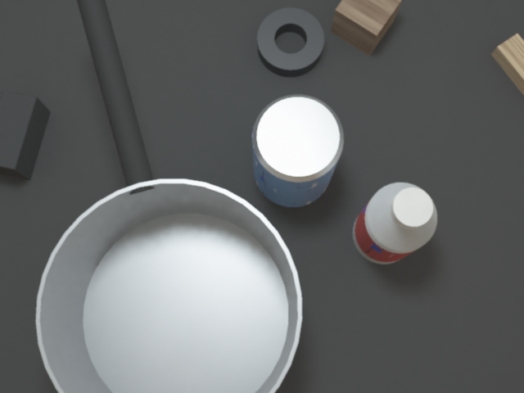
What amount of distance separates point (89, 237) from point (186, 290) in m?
0.108

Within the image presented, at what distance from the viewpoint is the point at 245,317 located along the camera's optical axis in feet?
1.993

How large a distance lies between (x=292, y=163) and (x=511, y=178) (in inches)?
9.53

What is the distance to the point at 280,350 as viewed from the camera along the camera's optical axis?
60.1 cm

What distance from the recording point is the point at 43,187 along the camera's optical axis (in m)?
0.638

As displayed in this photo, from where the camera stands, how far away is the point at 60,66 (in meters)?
0.664

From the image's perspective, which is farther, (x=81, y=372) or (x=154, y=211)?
(x=154, y=211)

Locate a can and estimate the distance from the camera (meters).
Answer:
[295, 149], 0.531 meters

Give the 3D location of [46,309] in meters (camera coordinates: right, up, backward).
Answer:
(-0.166, -0.087, -0.512)

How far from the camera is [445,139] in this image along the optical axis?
647mm

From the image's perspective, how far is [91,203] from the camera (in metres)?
0.634

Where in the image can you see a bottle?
(395, 223)

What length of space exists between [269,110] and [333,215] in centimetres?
14.2

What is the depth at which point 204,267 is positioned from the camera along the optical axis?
61.7cm

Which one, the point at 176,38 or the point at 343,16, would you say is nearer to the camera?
the point at 343,16

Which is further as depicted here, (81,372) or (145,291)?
(145,291)

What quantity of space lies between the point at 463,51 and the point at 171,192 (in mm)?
333

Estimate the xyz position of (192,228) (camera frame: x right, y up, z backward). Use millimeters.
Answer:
(-65, -30, -625)

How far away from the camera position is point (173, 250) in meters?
0.621
